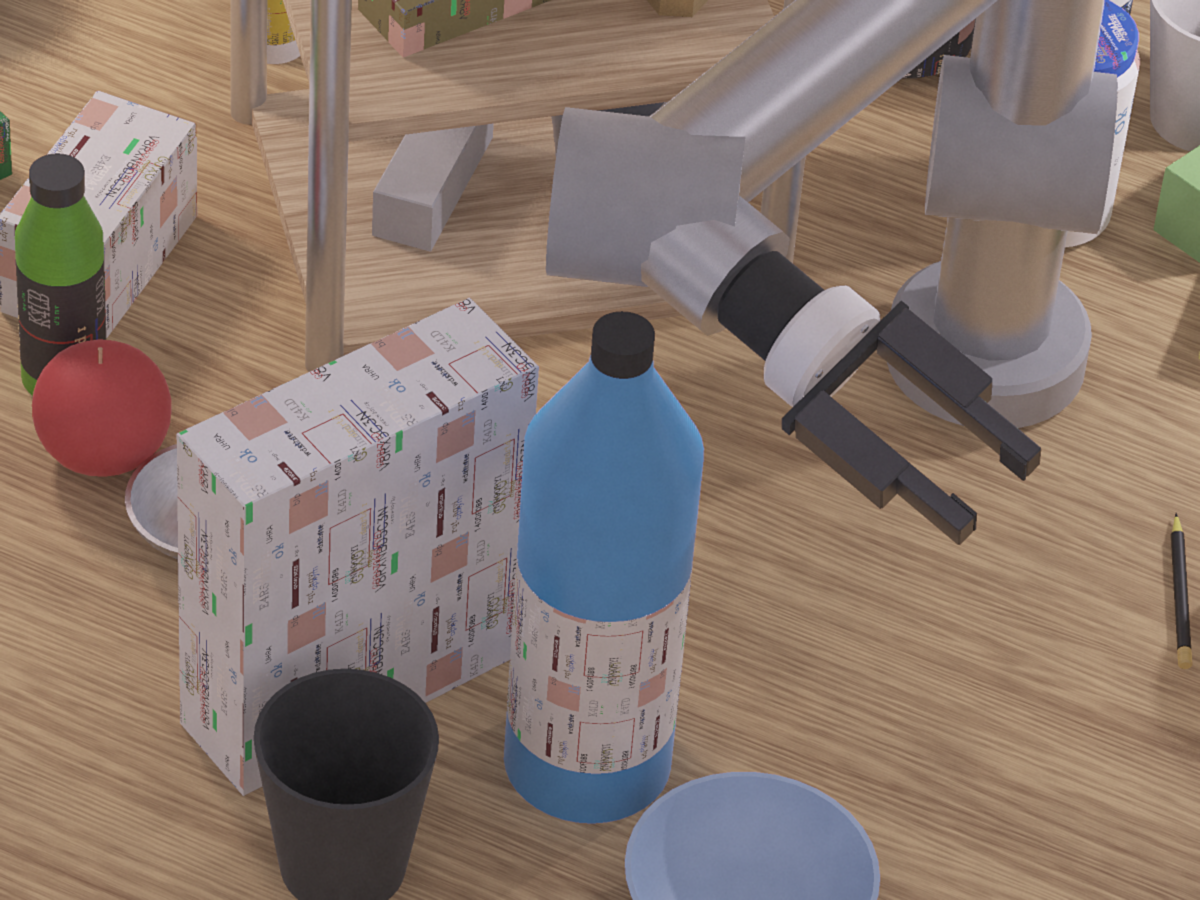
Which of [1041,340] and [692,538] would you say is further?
[1041,340]

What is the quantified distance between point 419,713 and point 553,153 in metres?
0.525

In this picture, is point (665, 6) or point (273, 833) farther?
point (665, 6)

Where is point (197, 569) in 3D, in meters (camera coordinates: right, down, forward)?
(-0.202, 0.060, 2.290)

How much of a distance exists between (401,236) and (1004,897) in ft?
1.838

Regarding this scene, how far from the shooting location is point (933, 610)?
248.3cm

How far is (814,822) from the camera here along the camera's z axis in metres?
2.345

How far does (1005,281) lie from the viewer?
252.9 cm

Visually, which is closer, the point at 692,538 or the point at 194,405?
the point at 692,538

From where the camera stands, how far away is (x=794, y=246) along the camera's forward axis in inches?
102.71

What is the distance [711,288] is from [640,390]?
0.152 metres

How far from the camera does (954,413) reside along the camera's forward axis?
2318 mm

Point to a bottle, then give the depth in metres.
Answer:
(57, 266), 2.479 metres

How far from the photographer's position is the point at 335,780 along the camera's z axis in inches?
92.03

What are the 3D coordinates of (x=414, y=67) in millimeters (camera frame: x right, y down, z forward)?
(-101, -209, 2499)

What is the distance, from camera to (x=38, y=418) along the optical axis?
2487 millimetres

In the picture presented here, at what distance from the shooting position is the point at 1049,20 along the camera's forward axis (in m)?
2.427

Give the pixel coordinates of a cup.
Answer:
[345, 763]

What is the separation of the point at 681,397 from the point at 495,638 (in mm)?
236
